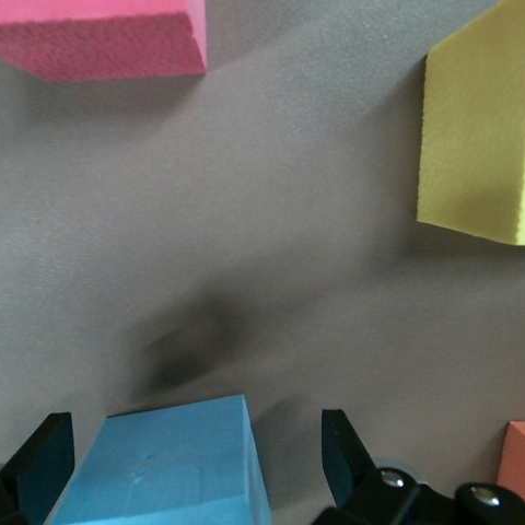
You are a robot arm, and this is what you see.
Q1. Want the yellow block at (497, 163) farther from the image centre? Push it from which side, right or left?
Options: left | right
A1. left

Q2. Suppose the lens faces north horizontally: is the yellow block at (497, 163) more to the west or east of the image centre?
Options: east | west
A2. east

